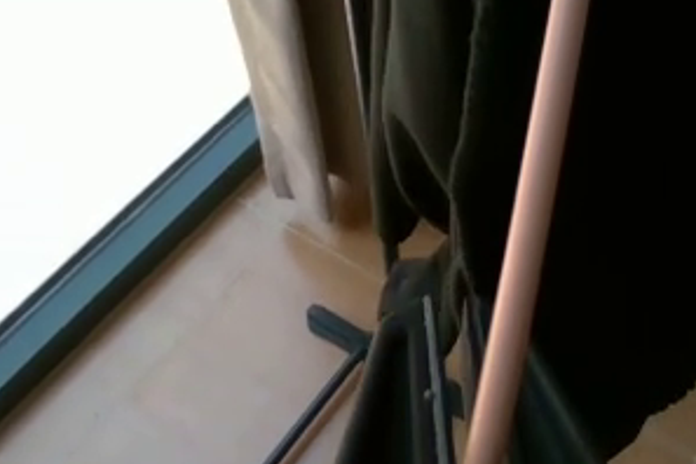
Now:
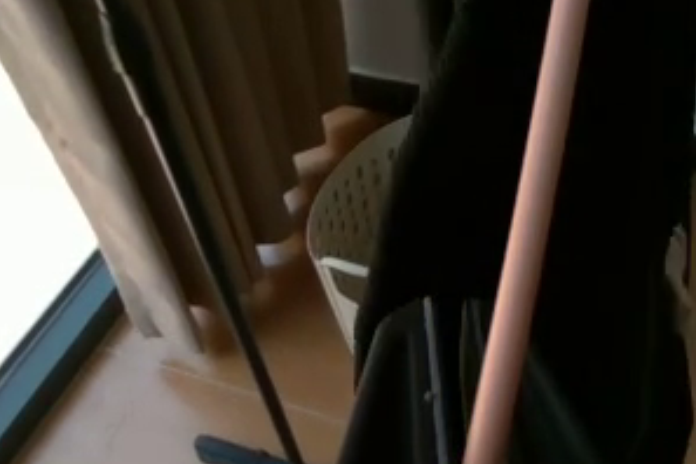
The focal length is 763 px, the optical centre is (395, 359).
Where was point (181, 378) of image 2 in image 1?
[304, 244]
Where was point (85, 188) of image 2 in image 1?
[252, 31]
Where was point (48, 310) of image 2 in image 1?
[190, 148]
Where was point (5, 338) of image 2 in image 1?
[146, 168]
